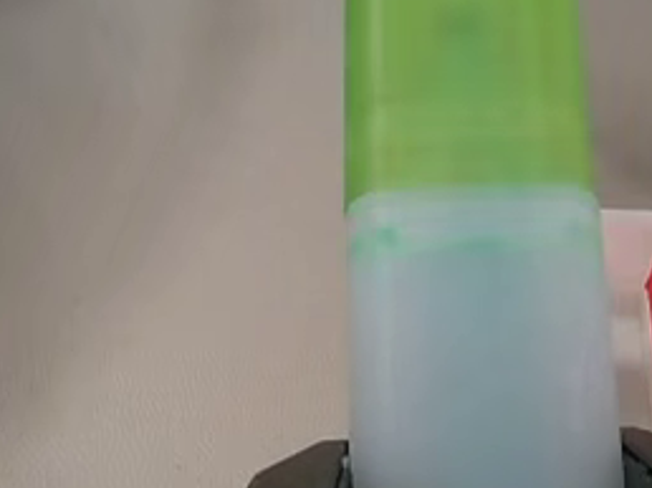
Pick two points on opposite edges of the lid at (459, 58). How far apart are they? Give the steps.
Actual span ~ 2.4 cm
Edge pixels: (346, 66), (581, 51)
Span in the image = sqrt((581 - 346)**2 + (66 - 51)**2) = 235 px
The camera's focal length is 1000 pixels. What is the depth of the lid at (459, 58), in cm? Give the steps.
Distance = focal length * actual span / span in the image = 1000 * 2.4 / 235 = 10.2 cm
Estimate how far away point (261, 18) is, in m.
0.21
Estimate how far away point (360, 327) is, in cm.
9.3
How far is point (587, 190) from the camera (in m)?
0.10
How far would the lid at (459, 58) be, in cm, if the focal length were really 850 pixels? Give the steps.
Distance = focal length * actual span / span in the image = 850 * 2.4 / 235 = 8.7 cm
